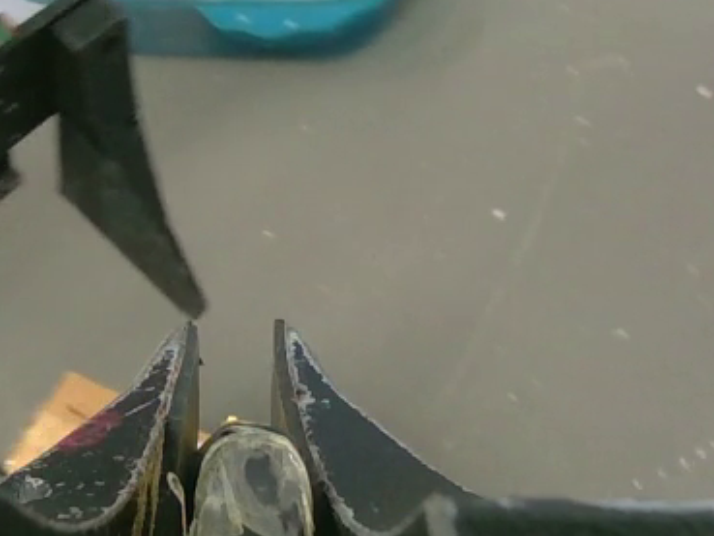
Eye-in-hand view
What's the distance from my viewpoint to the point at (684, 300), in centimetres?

Depth: 48.5 centimetres.

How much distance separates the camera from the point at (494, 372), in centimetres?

Approximately 46.7 centimetres.

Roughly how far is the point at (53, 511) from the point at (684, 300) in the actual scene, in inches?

Close to 18.8 inches.

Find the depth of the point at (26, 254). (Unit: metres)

Approximately 0.552 metres.

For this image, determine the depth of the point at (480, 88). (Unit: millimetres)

610 millimetres, roughly.

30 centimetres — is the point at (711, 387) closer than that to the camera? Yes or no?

no

